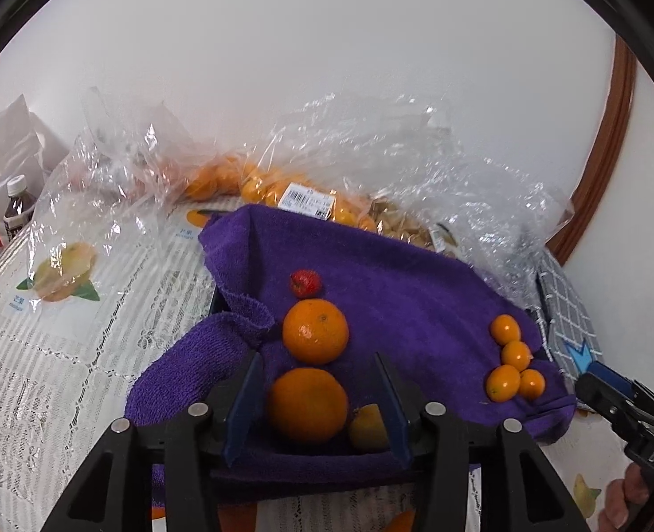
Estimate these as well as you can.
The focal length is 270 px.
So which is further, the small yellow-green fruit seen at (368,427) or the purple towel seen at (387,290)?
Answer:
The purple towel
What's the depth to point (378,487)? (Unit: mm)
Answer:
114 mm
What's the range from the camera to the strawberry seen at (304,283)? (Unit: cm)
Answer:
20.0 cm
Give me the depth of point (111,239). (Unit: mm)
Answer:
178 mm
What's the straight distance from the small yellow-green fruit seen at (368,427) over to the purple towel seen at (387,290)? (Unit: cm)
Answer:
15.6 cm
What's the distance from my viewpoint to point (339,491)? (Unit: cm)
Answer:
10.8 cm
